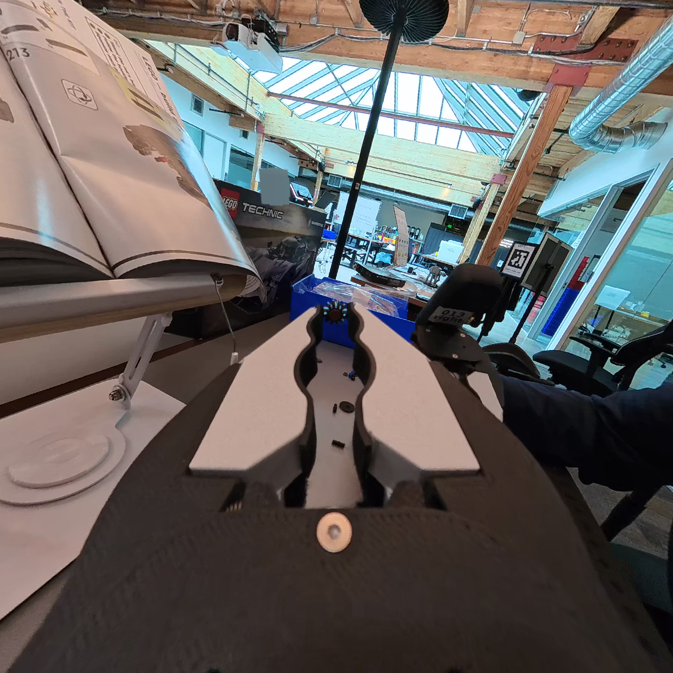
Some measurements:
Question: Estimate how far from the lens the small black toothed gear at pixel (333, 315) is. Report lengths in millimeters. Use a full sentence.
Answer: The small black toothed gear at pixel (333, 315) appears at a camera distance of 145 mm.

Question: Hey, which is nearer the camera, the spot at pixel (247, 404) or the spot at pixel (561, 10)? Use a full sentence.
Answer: Comparing how far the spot at pixel (247, 404) and the spot at pixel (561, 10) are from the camera, the nearer is the spot at pixel (247, 404).

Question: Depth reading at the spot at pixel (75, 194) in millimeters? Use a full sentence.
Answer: Relative to the camera, the spot at pixel (75, 194) sits at a depth of 179 mm.

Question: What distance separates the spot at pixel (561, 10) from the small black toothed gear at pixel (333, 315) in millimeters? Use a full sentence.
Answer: The small black toothed gear at pixel (333, 315) lies at a distance from the spot at pixel (561, 10) of about 4766 mm.

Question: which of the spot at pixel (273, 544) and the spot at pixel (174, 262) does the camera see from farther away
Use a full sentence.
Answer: Of the two, the spot at pixel (273, 544) and the spot at pixel (174, 262), the farther is the spot at pixel (174, 262).

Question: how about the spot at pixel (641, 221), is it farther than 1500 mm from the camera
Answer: Yep

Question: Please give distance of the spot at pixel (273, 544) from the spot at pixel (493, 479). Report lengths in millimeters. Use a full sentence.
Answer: The spot at pixel (273, 544) and the spot at pixel (493, 479) sit about 47 mm from each other.

